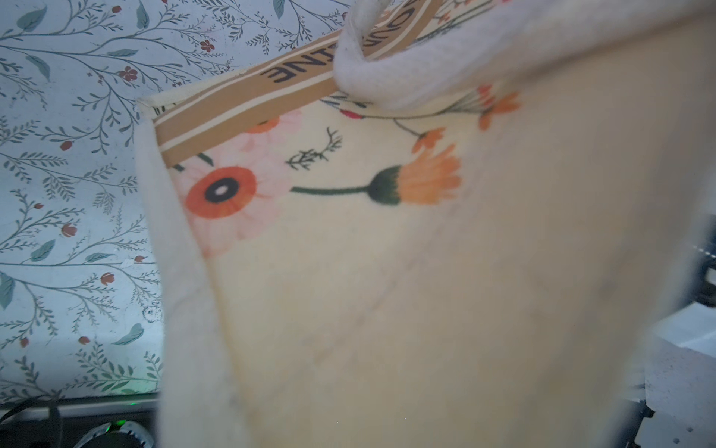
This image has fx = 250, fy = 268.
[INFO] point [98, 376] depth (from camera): 9.6 inches.
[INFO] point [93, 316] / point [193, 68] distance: 10.7 inches.
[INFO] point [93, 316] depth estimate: 9.7 inches.
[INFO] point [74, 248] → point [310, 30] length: 14.4 inches.
